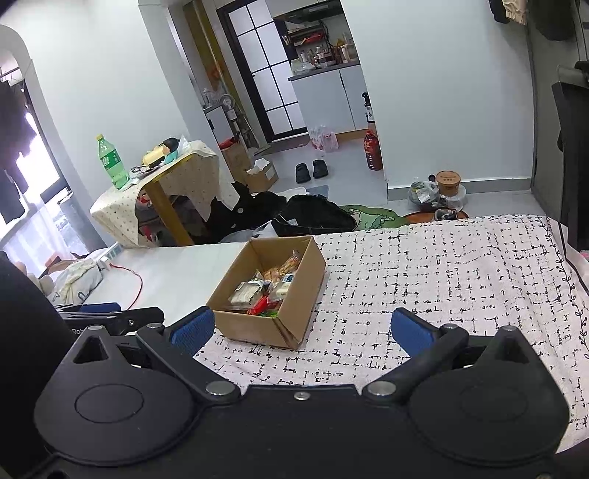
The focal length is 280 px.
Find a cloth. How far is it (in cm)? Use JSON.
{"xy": [199, 178], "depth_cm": 132.6}
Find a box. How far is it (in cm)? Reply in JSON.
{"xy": [283, 331], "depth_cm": 41.9}
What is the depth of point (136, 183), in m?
0.844
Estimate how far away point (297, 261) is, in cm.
56.6
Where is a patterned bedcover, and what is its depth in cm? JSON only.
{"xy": [481, 275], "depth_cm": 42.0}
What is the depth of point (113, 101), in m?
1.330
